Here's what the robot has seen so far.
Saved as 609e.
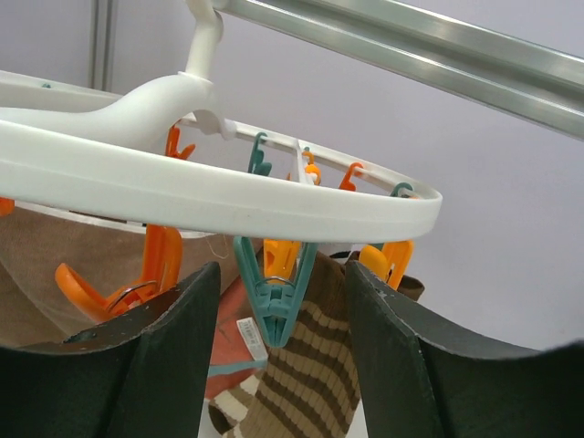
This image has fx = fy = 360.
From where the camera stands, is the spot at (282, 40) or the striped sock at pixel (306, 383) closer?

The striped sock at pixel (306, 383).

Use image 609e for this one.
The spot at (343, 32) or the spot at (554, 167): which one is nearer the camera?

The spot at (343, 32).

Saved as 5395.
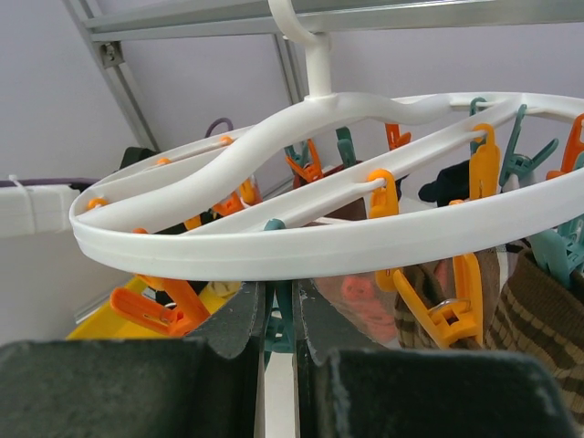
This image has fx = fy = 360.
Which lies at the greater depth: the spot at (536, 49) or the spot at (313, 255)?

The spot at (536, 49).

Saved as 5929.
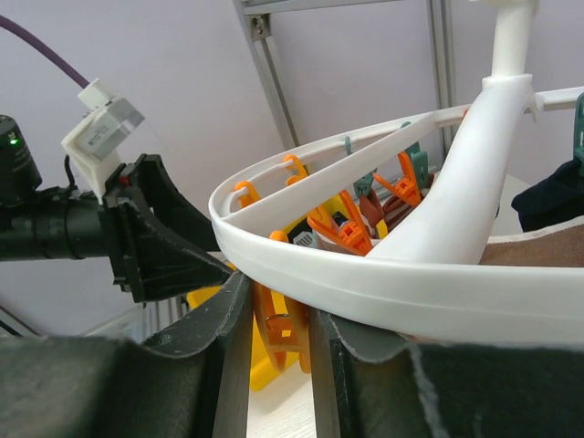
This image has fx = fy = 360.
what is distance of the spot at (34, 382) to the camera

0.031 m.

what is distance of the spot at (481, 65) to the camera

0.665 m.

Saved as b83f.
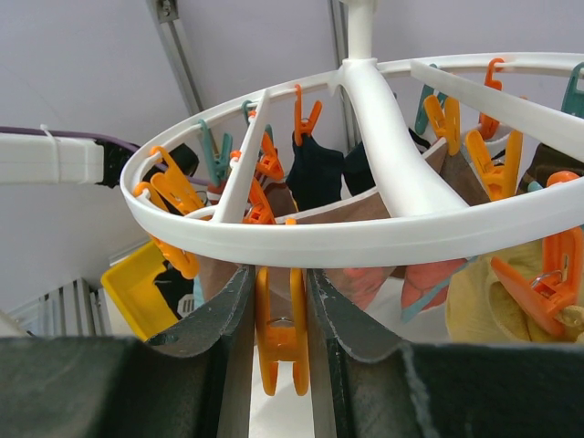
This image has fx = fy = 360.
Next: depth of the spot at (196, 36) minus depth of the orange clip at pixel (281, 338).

0.505 m.

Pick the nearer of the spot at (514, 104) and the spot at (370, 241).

The spot at (370, 241).

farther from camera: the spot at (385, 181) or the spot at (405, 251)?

The spot at (385, 181).

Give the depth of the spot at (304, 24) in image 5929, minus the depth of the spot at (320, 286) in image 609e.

0.401 m.

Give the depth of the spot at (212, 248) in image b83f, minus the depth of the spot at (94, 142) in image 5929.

-0.105 m.

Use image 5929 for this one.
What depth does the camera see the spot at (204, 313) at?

0.092 m.

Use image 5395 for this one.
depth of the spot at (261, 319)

0.091 m.

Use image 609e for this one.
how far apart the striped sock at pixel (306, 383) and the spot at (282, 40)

0.491 m.

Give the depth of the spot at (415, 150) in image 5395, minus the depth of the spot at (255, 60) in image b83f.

-0.528 m.

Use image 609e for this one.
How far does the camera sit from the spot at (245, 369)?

0.361 m.

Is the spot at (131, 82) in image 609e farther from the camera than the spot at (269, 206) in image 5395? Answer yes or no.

Yes.

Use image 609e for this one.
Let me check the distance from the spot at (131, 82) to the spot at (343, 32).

0.645 m.

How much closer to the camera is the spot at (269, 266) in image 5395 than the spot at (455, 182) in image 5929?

0.023 m.

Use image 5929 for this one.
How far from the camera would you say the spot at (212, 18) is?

0.584 m.

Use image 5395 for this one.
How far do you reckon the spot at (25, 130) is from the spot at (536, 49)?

0.739 m.

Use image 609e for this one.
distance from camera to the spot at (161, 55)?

0.649 m.

